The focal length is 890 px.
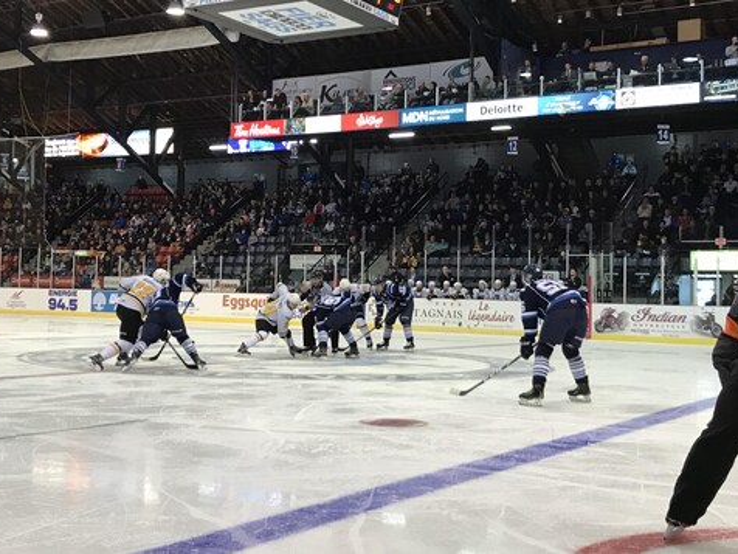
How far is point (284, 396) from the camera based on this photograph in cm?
837

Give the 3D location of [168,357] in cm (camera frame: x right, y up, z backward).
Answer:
(-284, -114, -1253)

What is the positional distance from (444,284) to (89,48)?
14.4 m

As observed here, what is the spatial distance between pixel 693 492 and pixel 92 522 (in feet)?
8.04

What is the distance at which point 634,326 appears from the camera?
19396 mm

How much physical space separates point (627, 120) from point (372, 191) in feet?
27.8

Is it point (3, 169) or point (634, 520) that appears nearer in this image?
point (634, 520)

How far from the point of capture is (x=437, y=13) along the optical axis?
24795mm

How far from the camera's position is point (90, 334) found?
58.0 feet

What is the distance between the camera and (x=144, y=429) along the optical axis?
6.27 m

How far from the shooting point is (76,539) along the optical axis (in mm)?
3412

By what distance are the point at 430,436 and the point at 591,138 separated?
23.5 metres

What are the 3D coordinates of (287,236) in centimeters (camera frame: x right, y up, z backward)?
(-256, 127, -2799)

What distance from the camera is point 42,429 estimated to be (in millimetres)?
6167

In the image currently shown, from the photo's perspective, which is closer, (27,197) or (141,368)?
(141,368)

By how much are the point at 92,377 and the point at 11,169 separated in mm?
12690

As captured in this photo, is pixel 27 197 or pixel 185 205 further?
pixel 185 205

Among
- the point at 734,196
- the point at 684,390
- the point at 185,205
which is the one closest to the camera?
the point at 684,390

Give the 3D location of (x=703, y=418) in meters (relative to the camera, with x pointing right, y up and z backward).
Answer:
(2.82, -1.19, -7.61)

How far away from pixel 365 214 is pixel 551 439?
22.5m

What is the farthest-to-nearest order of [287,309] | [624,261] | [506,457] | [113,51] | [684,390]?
[113,51] > [624,261] > [287,309] > [684,390] > [506,457]

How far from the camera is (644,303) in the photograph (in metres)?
19.4

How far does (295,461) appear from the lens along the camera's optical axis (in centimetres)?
516
